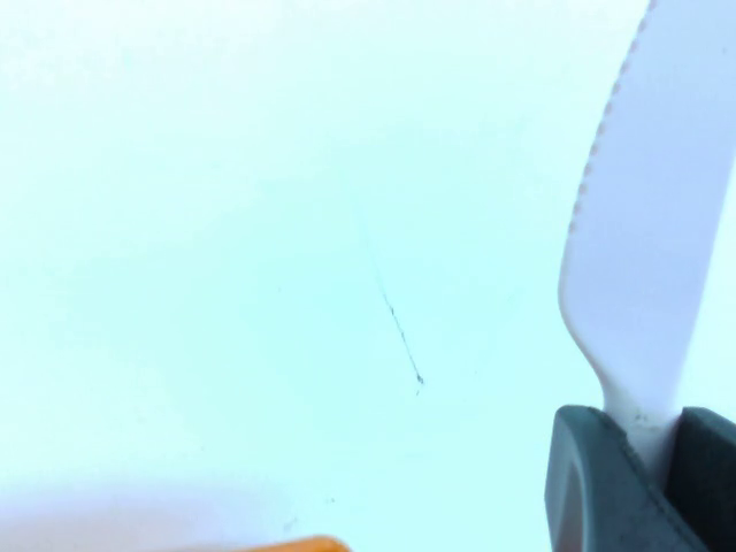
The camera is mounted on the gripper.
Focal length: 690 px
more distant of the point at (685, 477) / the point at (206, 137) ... The point at (206, 137).
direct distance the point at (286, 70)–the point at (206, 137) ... 34 mm.
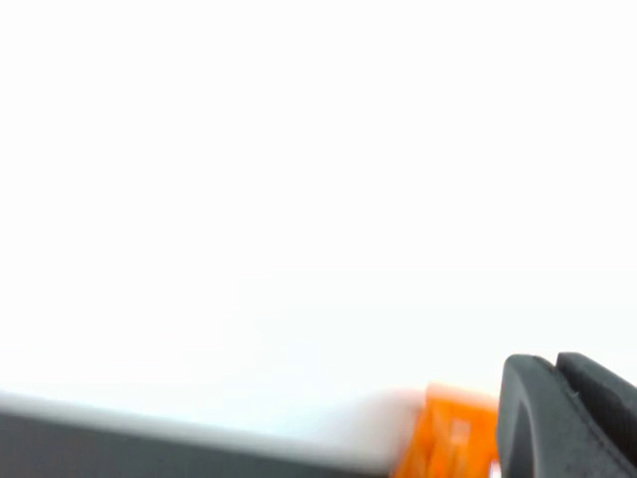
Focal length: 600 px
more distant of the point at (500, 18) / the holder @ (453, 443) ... The holder @ (453, 443).
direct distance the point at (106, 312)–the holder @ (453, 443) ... 379 mm.
